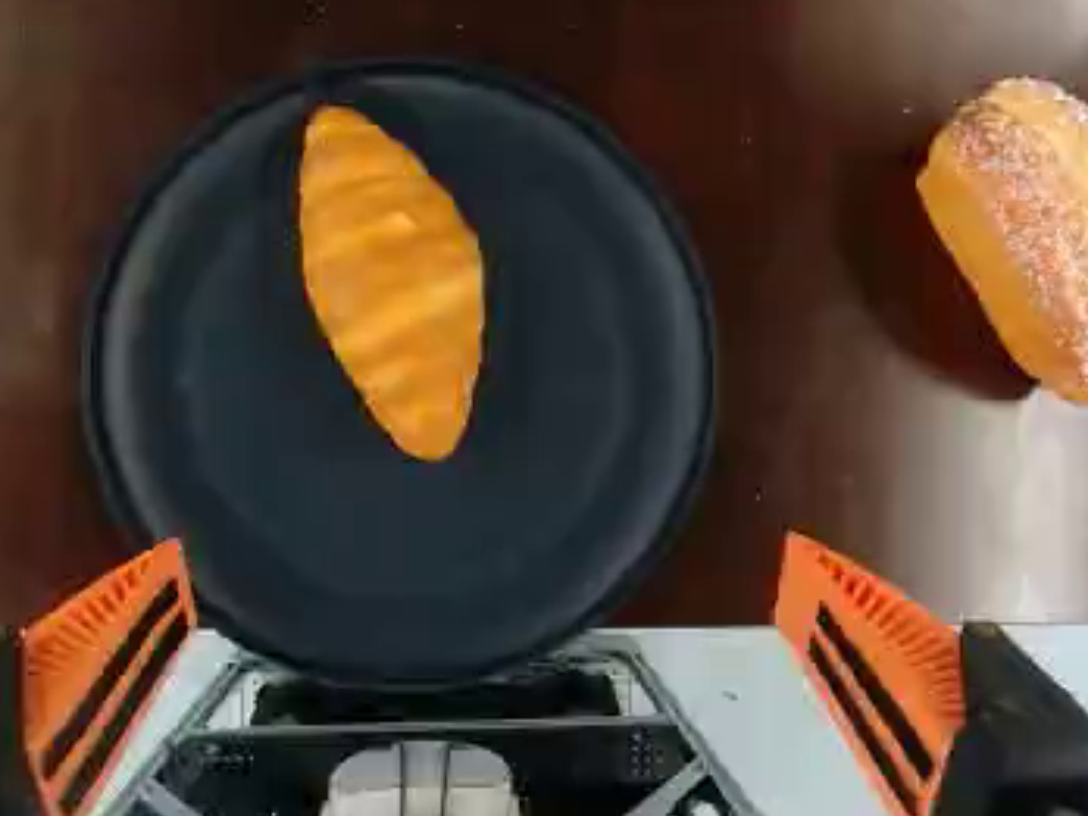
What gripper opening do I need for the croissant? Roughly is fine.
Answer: around 3 in
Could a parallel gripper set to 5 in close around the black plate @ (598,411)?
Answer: no
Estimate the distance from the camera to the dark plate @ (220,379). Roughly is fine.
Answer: around 12 in
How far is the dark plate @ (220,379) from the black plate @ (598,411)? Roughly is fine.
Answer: around 6 in
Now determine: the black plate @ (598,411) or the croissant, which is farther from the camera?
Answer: the black plate
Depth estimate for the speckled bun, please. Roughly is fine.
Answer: around 11 in
